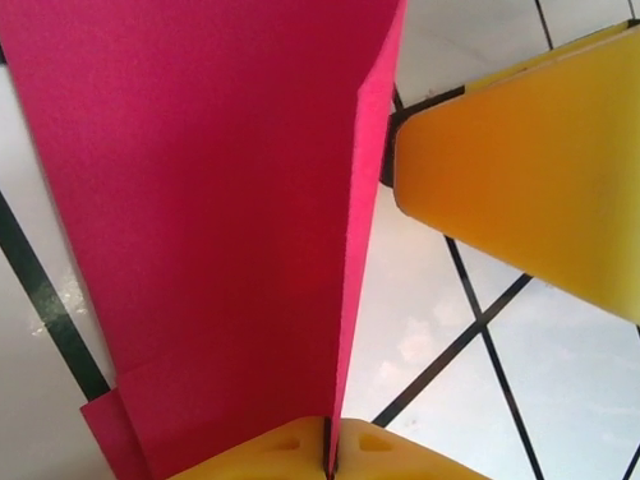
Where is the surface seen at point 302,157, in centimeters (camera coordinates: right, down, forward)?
(-0.4, -1.7, 10.4)

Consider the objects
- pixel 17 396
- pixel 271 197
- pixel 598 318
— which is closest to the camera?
pixel 17 396

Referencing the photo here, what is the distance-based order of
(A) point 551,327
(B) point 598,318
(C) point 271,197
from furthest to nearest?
(B) point 598,318
(A) point 551,327
(C) point 271,197

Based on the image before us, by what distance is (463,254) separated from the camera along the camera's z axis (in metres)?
0.149

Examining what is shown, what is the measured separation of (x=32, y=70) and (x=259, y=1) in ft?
0.149

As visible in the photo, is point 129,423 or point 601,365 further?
point 601,365

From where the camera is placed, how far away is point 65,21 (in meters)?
0.087

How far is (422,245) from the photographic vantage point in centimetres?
13.9

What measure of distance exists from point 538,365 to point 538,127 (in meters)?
0.126

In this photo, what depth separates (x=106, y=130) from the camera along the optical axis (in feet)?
0.293

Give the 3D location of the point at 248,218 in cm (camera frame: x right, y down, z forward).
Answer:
(-1.4, -0.4, 10.0)

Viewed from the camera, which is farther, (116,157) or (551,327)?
(551,327)

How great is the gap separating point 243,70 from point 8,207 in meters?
0.049

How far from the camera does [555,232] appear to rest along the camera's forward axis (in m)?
0.064

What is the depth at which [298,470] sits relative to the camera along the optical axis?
69 mm

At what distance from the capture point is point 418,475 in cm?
6.8

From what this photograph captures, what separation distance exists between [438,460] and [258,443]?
2.8 cm

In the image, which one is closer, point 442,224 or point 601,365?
point 442,224

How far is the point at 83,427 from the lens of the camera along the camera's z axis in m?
0.082

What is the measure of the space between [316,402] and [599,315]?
0.149m

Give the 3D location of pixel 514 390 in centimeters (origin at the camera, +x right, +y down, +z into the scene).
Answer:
(6.2, 4.8, 15.7)

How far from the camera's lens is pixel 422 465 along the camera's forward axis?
0.230 feet
